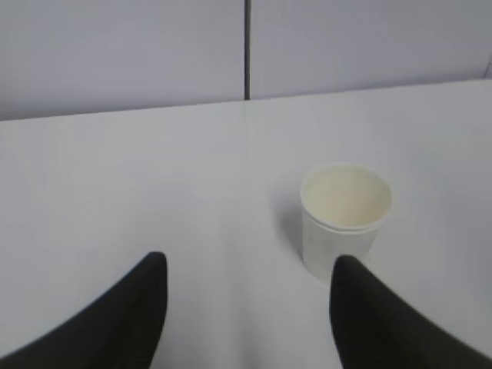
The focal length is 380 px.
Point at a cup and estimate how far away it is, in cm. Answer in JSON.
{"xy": [346, 199], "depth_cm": 30.0}
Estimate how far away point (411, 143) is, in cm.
45.6
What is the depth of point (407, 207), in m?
0.38
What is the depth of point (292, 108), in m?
0.53
